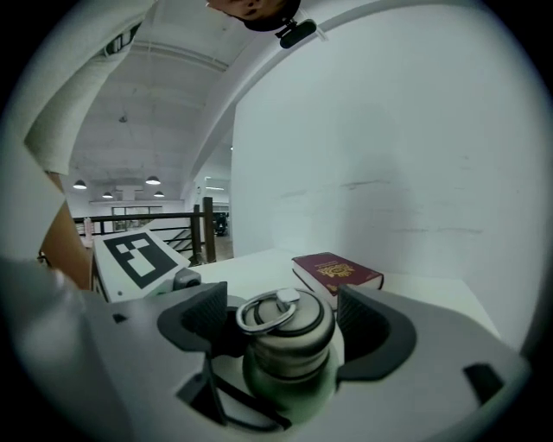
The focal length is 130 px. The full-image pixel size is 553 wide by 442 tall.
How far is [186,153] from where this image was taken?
11.207 feet

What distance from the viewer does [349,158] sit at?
0.41 metres

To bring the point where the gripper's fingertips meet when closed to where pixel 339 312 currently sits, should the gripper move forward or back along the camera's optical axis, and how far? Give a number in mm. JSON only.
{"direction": "back", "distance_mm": 36}

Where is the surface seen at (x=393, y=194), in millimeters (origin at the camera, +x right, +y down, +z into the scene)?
(350, -84, 319)

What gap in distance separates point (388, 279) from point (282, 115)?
899mm

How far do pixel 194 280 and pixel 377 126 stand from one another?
0.60 meters

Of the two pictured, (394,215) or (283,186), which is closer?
(394,215)

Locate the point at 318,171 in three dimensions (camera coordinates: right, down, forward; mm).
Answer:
(162, -210, 505)

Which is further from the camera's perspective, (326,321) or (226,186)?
(226,186)

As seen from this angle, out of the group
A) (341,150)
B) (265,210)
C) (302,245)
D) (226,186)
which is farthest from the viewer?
(226,186)

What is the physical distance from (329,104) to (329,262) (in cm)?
63.7

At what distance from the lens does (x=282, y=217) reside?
662 mm

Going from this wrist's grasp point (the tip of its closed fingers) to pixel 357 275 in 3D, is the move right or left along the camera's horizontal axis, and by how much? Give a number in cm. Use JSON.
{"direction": "right", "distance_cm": 18.6}

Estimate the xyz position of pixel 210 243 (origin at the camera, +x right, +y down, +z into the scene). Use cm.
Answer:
(-120.4, 36.8, 211.4)

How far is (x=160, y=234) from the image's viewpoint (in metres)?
2.14

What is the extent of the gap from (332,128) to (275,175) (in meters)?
0.37

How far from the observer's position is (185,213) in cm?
176.6

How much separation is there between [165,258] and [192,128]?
4.22m

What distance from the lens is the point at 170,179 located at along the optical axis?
154.74 inches

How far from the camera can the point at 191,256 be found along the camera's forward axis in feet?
7.69

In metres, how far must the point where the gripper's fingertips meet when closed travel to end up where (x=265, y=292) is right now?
0.24

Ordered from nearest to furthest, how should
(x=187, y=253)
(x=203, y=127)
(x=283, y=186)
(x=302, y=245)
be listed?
1. (x=302, y=245)
2. (x=283, y=186)
3. (x=203, y=127)
4. (x=187, y=253)

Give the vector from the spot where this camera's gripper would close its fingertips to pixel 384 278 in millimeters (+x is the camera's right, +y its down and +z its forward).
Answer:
(316, 112, 195)

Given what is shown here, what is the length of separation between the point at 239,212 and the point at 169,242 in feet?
7.29

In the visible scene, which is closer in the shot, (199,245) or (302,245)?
(302,245)

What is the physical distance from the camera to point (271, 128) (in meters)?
0.70

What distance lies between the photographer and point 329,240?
1.588 ft
